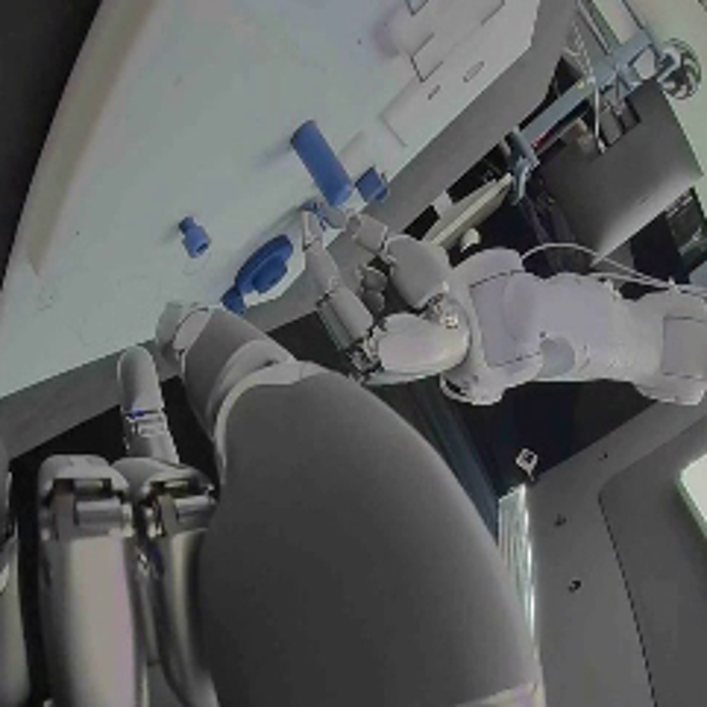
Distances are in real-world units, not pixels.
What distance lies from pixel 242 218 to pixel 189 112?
0.356 ft

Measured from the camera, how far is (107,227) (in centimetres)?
12.7

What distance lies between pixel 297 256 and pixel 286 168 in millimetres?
200

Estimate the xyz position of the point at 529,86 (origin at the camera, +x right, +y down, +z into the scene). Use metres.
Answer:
(0.270, -0.311, 0.527)

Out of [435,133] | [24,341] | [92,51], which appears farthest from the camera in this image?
[435,133]

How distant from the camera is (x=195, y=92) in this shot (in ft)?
0.380

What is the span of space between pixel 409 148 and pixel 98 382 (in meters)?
0.339

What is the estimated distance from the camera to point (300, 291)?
583mm

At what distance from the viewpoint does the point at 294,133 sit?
0.189 meters

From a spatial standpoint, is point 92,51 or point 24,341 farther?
point 24,341

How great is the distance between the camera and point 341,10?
0.155 metres

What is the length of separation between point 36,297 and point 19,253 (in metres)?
0.032

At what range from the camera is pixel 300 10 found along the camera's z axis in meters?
0.136

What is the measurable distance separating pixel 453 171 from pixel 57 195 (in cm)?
65.6

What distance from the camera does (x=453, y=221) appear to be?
67.67 inches

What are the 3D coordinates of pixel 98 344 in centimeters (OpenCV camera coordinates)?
(-16.6, -0.9, 22.2)

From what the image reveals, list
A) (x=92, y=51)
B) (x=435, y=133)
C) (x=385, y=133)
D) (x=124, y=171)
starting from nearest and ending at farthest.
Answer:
1. (x=92, y=51)
2. (x=124, y=171)
3. (x=385, y=133)
4. (x=435, y=133)

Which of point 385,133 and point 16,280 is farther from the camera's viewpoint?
point 385,133

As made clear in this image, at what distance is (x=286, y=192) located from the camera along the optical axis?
0.252 meters

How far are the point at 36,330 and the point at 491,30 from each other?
1.109 feet

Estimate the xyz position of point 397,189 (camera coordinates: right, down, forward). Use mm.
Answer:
(61, -169, 507)

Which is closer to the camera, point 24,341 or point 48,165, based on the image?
point 48,165

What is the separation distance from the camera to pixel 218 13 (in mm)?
100
